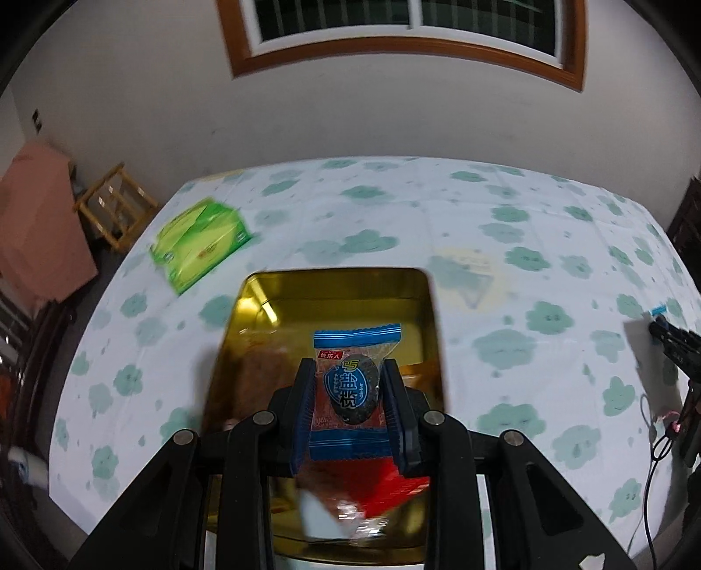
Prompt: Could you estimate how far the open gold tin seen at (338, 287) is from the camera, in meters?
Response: 0.262 m

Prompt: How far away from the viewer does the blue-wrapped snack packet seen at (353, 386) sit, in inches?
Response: 4.0 in

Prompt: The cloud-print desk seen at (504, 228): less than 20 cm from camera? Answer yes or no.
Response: No

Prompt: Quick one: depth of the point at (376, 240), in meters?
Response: 0.332 m

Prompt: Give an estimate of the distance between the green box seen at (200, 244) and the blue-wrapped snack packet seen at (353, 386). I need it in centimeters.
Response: 29.9 cm

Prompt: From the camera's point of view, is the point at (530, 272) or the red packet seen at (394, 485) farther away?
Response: The point at (530, 272)

